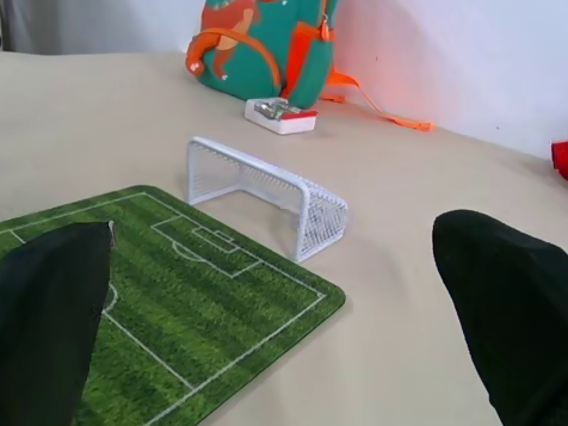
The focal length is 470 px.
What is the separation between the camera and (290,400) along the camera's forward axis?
20.7cm

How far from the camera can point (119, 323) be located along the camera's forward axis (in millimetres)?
232

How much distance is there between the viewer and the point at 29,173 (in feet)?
1.218

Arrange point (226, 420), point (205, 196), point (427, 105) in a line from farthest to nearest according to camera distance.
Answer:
point (427, 105), point (205, 196), point (226, 420)

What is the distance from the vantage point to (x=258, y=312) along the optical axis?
0.258m

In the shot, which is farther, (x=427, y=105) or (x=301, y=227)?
(x=427, y=105)

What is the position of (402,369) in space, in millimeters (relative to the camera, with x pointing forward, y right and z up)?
(235, 58, -77)

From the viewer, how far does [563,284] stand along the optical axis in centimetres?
6.9

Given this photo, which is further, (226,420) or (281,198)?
(281,198)

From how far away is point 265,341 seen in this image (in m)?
0.238

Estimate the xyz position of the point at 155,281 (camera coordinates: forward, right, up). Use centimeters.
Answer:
(26.9, -7.5, -4.0)

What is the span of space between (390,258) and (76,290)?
10.86 inches

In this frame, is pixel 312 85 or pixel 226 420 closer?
pixel 226 420

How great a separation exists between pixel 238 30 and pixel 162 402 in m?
0.615

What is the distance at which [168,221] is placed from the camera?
33.3 cm

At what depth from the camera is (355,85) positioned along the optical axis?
0.781m

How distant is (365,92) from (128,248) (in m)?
0.583

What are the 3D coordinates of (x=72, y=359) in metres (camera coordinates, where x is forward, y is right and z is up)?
(0.078, -0.036, -0.025)

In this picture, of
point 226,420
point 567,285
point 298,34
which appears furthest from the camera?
point 298,34

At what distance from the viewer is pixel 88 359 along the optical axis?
87mm

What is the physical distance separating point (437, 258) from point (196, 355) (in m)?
0.153

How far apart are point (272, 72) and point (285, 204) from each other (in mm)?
335

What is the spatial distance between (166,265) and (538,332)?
0.241 meters
